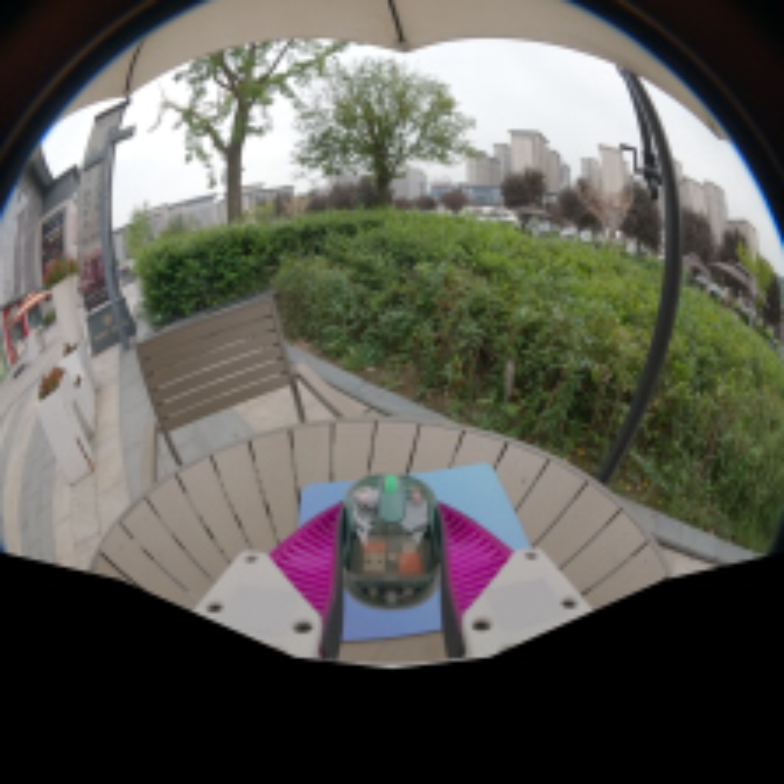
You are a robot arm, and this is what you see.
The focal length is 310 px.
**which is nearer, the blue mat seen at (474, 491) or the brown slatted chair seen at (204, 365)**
blue mat

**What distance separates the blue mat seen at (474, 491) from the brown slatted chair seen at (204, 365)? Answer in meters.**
0.813

